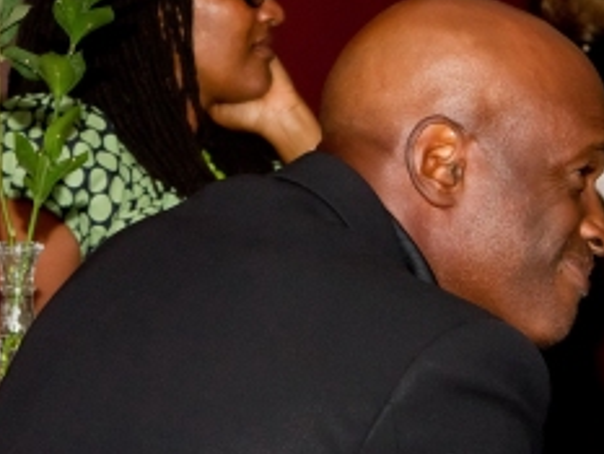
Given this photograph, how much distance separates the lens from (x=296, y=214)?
1.80 m

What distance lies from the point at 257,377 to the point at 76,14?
99 cm

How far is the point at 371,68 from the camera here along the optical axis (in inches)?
75.1

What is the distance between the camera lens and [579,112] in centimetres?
190

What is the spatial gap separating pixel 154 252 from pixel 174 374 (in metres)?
0.15

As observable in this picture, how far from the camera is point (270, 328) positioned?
169cm

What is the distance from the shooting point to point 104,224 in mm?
3200

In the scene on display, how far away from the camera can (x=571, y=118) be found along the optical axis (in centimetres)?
189

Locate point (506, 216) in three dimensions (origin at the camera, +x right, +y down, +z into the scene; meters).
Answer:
(0.16, -0.01, 1.85)

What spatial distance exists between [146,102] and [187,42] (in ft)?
0.36

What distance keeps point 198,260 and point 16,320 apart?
781 mm

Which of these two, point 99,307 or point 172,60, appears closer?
point 99,307

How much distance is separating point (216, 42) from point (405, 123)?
1517 millimetres

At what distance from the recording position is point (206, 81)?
3384 millimetres

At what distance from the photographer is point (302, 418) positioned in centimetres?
164

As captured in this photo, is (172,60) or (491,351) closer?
(491,351)

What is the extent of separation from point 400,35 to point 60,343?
0.38 meters

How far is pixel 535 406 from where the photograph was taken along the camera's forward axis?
170cm

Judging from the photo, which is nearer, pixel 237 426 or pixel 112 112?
pixel 237 426

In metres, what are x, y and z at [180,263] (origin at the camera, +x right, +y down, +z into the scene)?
(-0.09, 0.03, 1.78)

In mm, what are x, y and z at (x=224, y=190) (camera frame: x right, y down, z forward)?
(-61, -29, 1870)
